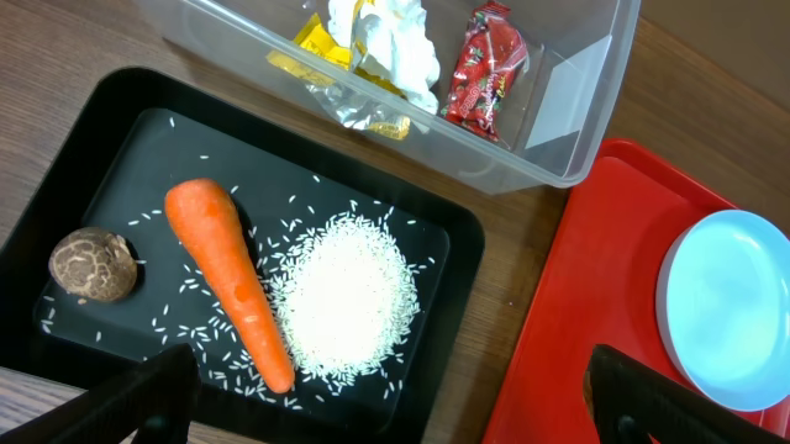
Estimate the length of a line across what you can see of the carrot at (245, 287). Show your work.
True span ≈ 13.3 cm
Endpoints: (183, 183), (289, 359)
Span in pixels = √((289 − 183)² + (359 − 183)²) = 205 px
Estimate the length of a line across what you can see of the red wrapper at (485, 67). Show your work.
True span ≈ 4.9 cm
Endpoints: (459, 59), (514, 77)
Span in pixels = √((514 − 459)² + (77 − 59)²) = 58 px
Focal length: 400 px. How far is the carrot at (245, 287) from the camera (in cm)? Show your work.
Depth = focal length × true span / span in pixels = 400 × 13.3 / 205 = 26.0 cm
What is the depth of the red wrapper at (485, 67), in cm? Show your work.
Depth = focal length × true span / span in pixels = 400 × 4.9 / 58 = 33.8 cm
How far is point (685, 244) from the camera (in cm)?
38.0
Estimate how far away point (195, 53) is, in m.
0.29
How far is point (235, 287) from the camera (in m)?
0.25
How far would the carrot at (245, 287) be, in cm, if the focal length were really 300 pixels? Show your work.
Depth = focal length × true span / span in pixels = 300 × 13.3 / 205 = 19.5 cm
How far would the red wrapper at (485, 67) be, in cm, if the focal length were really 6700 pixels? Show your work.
Depth = focal length × true span / span in pixels = 6700 × 4.9 / 58 = 566.0 cm
